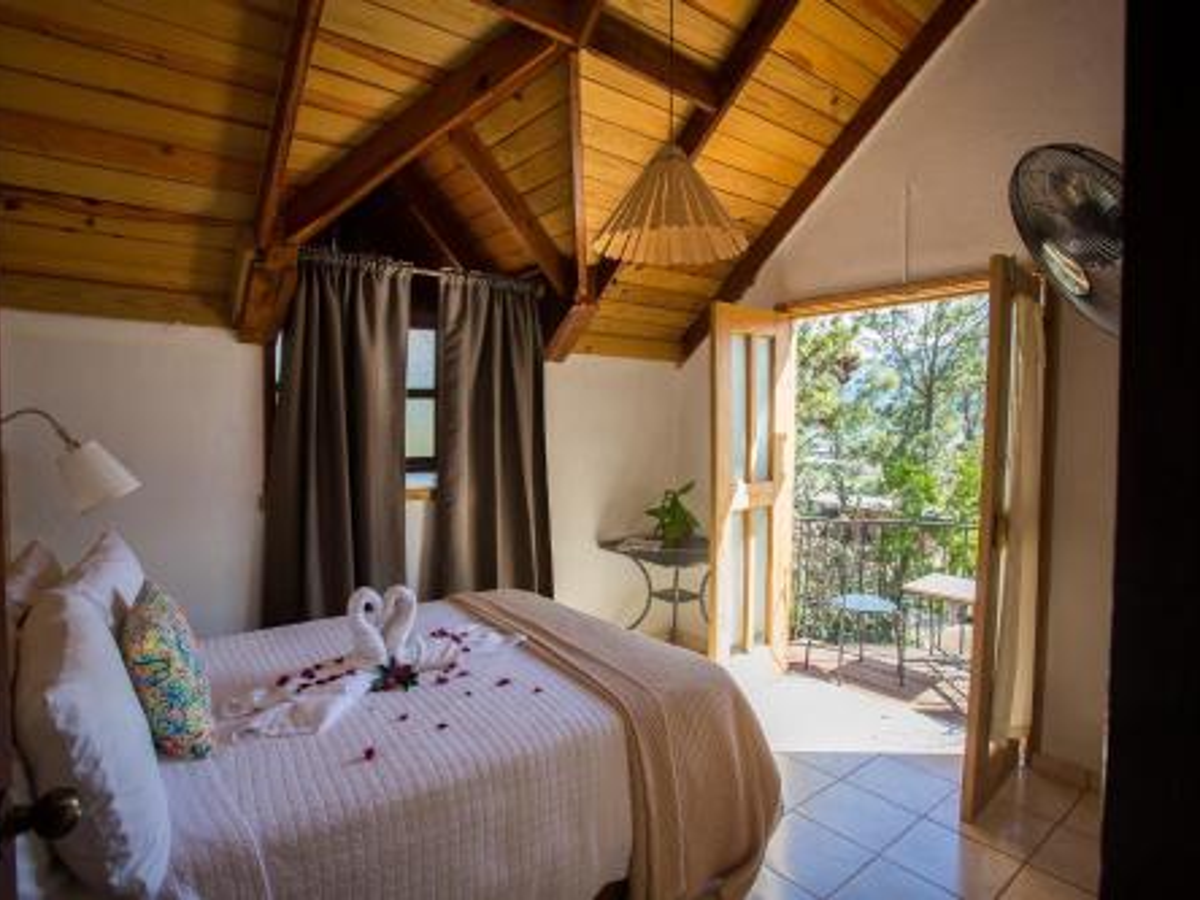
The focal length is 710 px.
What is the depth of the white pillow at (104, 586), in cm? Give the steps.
Opposite edges: (121, 535), (74, 592)
Real size ≈ 18.7 cm
Apparent size = sqrt((121 - 74)^2 + (592 - 535)^2) = 74 px
Depth = focal length * real size / apparent size = 710 * 18.7 / 74 = 179.4 cm
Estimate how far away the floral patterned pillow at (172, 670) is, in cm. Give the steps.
Opposite edges: (142, 585), (205, 758)
Real size ≈ 40.9 cm
Apparent size = sqrt((205 - 142)^2 + (758 - 585)^2) = 184 px
Depth = focal length * real size / apparent size = 710 * 40.9 / 184 = 157.8 cm
